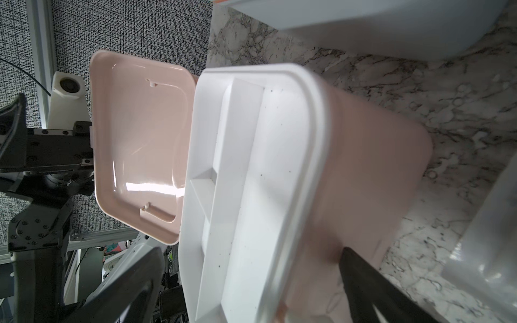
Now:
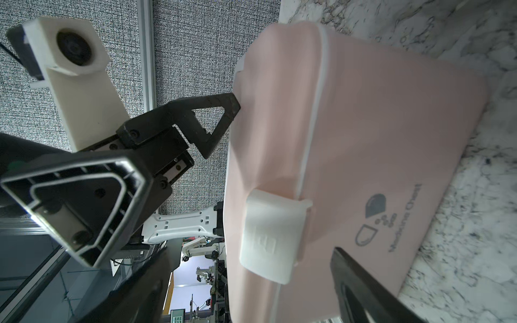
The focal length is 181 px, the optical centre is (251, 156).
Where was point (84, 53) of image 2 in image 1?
moved
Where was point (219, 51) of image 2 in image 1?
[145, 45]
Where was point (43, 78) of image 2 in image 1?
moved
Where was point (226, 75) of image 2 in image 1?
hidden
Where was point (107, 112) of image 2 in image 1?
moved
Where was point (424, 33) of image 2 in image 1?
hidden
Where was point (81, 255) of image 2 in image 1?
moved
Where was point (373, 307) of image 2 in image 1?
on the gripper
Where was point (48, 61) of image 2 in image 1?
moved
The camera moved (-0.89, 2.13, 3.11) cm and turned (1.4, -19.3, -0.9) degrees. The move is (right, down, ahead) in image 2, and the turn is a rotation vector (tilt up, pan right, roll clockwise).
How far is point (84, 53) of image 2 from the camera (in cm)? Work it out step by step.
In image 1: it moved, so can't triangulate
Depth ≈ 12.7 cm
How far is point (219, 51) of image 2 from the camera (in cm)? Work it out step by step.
In image 1: (145, 45)
Lens distortion: small, but non-square pixels can throw off triangulation
Depth ≈ 60.1 cm
